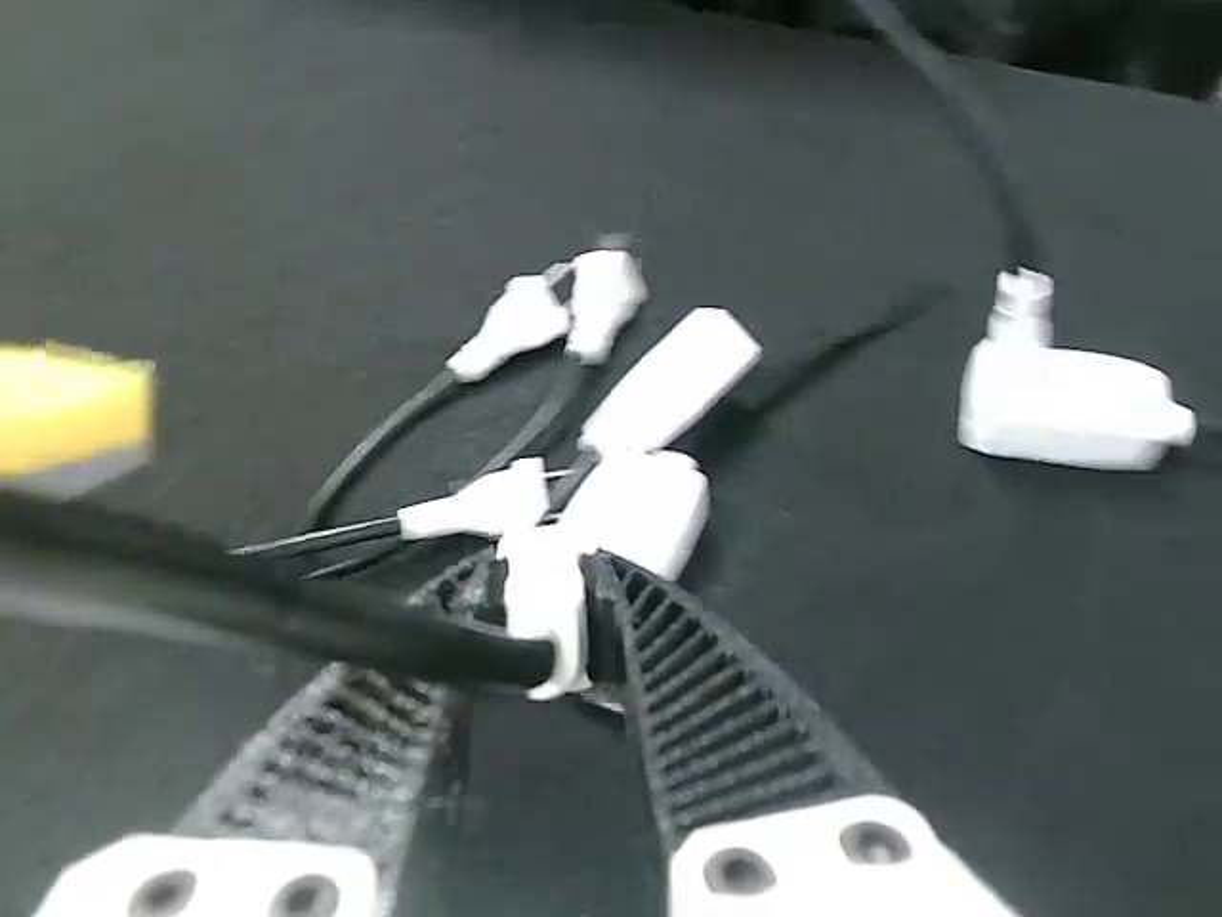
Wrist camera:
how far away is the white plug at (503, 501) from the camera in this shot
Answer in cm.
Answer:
24.5
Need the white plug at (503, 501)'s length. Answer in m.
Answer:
0.041
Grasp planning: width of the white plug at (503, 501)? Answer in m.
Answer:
0.015
